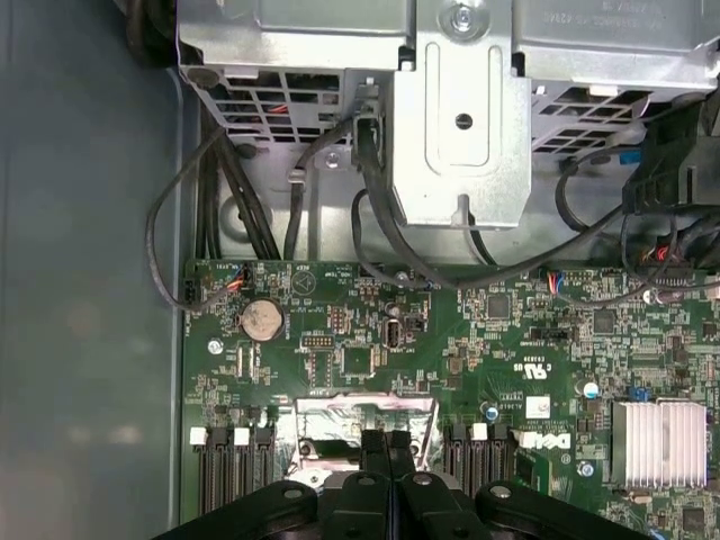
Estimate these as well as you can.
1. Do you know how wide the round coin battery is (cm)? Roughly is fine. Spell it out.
two centimetres
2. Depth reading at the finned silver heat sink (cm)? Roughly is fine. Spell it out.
twenty-three centimetres
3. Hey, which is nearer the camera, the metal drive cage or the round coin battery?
the metal drive cage
